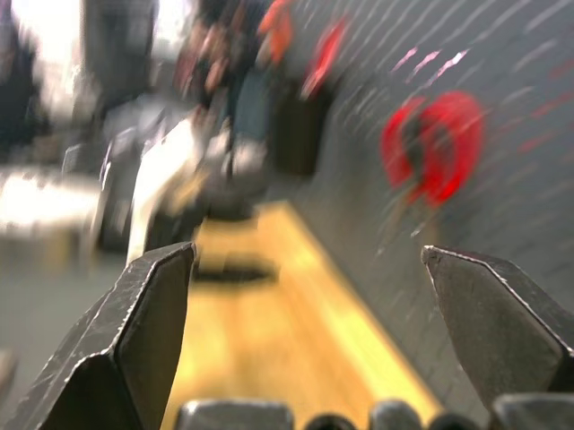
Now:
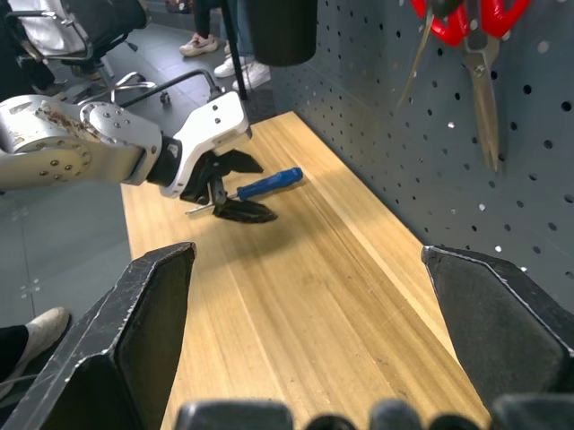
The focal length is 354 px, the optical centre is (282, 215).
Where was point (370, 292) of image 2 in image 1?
[336, 385]
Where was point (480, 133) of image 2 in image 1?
hidden
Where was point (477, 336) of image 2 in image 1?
on the gripper
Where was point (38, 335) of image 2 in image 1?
out of view
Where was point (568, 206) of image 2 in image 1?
hidden
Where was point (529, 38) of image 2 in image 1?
[455, 209]
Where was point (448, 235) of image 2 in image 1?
[403, 340]
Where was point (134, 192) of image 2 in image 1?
hidden
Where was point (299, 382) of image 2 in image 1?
out of view
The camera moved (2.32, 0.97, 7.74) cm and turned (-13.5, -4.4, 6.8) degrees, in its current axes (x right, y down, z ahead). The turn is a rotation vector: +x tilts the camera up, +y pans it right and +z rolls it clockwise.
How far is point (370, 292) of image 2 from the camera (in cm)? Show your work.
In image 1: (336, 385)
Lens distortion: small
Corrected for the turn = (336, 385) rotated by (13.5, 4.4, -6.8) degrees = (373, 285)
Parallax in y = 285 - 292 = -7 px, too small to triangulate
Depth by eye ≈ 33.5 cm
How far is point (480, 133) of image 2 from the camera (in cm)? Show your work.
In image 1: hidden, so can't triangulate
Depth by eye ≈ 25.9 cm
